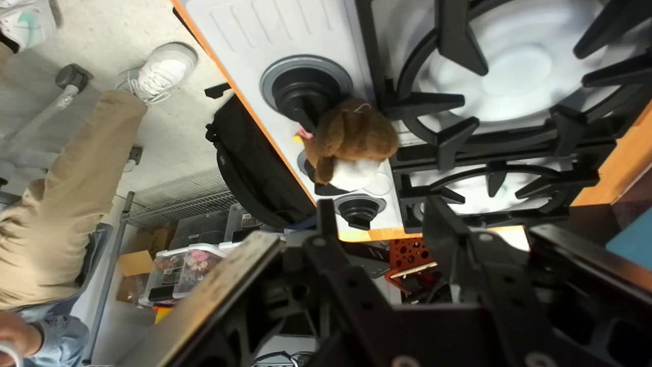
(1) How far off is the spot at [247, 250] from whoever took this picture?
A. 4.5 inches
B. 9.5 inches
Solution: A. 4.5 inches
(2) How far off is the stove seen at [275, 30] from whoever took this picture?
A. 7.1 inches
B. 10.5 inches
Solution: A. 7.1 inches
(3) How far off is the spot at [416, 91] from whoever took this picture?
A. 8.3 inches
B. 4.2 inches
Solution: A. 8.3 inches
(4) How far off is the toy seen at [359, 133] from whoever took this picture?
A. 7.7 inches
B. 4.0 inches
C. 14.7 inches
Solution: A. 7.7 inches
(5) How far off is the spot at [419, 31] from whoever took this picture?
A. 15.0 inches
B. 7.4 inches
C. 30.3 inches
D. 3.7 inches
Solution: B. 7.4 inches
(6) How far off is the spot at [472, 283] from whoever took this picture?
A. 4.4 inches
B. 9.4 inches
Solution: A. 4.4 inches
